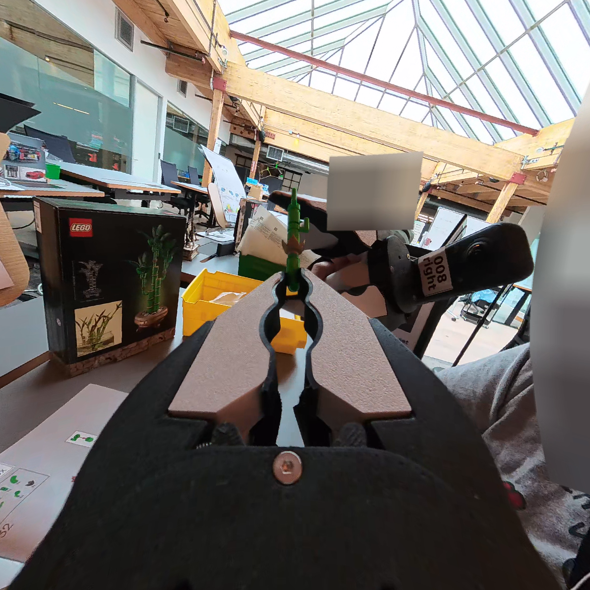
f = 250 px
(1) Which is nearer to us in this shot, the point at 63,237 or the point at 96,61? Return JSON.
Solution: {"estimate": "point at 63,237"}
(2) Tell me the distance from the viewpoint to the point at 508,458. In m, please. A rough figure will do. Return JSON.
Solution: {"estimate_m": 0.28}
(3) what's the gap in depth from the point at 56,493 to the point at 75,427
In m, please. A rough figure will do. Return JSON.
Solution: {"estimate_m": 0.07}
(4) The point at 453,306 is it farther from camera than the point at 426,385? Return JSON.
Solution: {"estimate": true}
